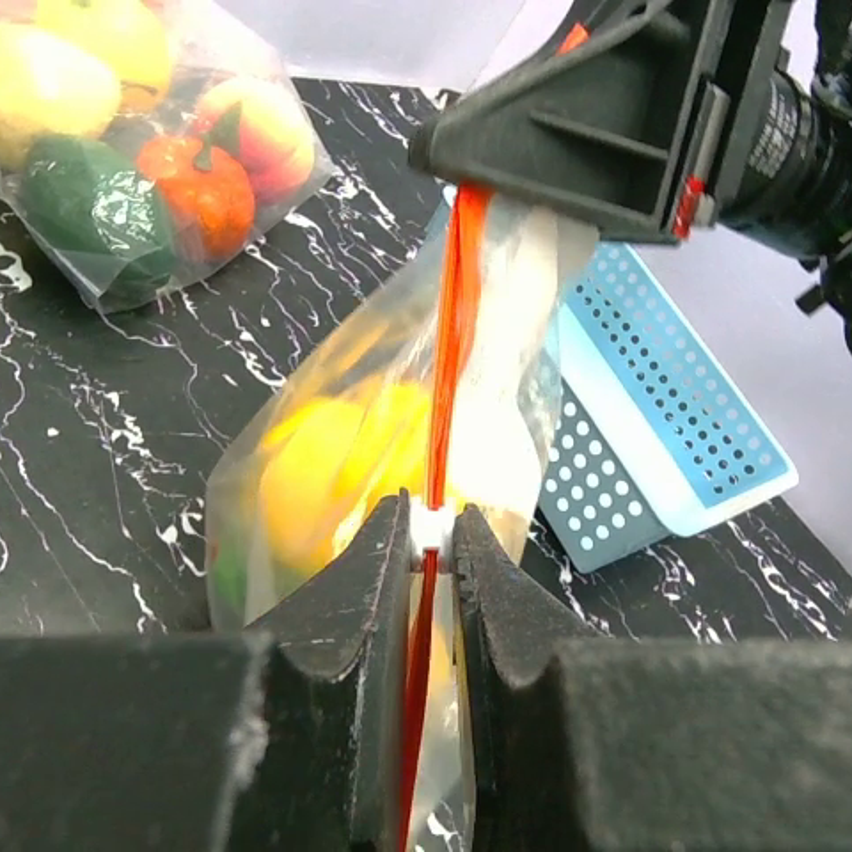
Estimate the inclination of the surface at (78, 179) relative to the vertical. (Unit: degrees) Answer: 63
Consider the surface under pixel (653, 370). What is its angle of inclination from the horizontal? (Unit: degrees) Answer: 86
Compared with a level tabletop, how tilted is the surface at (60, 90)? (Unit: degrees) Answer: 20
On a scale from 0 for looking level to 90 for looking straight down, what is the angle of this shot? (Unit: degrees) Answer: 41
